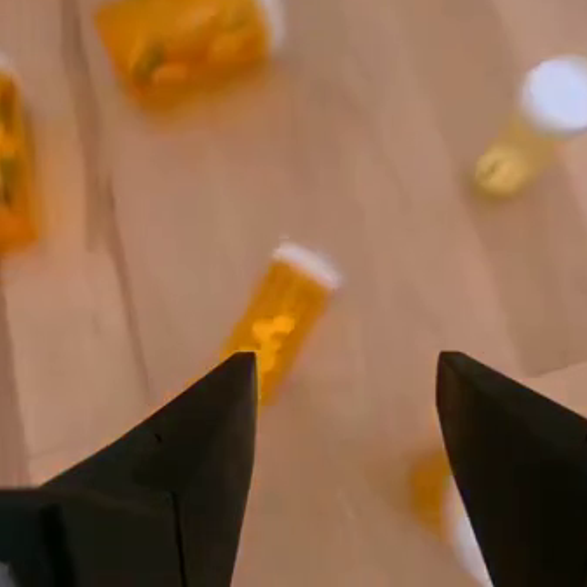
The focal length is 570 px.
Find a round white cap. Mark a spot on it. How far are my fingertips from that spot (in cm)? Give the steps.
Where the fingertips would meet: pixel (347, 372), depth: about 10.9 cm
Round white cap: pixel (565, 91), depth: about 17.7 cm
Forward = object depth - fingertip depth = 17.7 - 10.9 = 6.8 cm
Right of the fingertips: about 7.6 cm
Down from the fingertips: about -7.7 cm
Distance = sqrt(forward^2 + right^2 + down^2) = sqrt(6.8^2 + 7.6^2 + (-7.7)^2) = 12.8 cm
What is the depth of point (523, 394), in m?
0.084
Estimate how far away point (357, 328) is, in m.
0.217
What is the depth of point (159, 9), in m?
0.215
